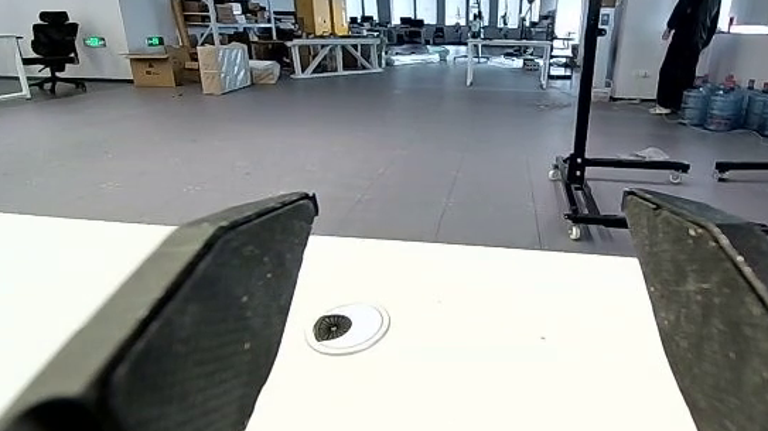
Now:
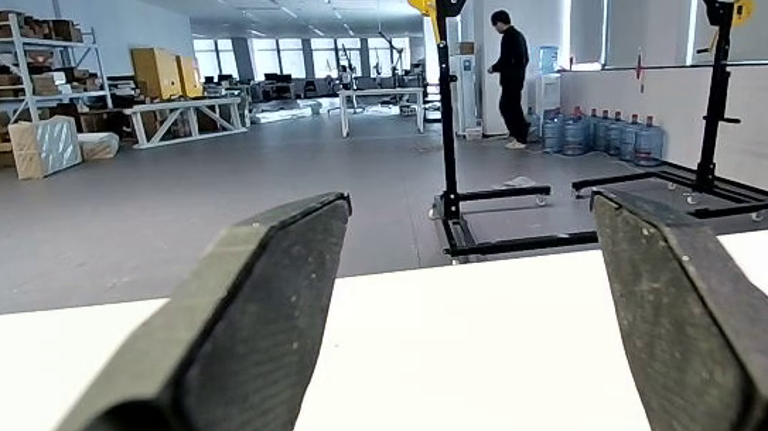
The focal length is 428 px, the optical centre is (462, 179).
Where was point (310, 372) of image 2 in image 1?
on the gripper
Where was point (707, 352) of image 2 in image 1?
on the gripper
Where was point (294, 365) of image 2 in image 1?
on the gripper
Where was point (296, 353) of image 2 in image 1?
on the gripper
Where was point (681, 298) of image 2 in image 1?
on the gripper
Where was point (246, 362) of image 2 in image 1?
on the gripper
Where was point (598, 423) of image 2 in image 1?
out of view
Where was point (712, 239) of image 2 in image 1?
on the gripper
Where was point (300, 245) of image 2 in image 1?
on the gripper
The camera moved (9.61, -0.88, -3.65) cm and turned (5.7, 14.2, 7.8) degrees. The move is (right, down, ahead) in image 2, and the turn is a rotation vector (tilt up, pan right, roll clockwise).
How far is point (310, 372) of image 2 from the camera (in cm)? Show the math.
In image 1: it moves with the camera, so can't triangulate
Depth by eye ≈ 8.1 cm
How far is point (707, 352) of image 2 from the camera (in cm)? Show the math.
In image 1: it moves with the camera, so can't triangulate
Depth by eye ≈ 5.9 cm
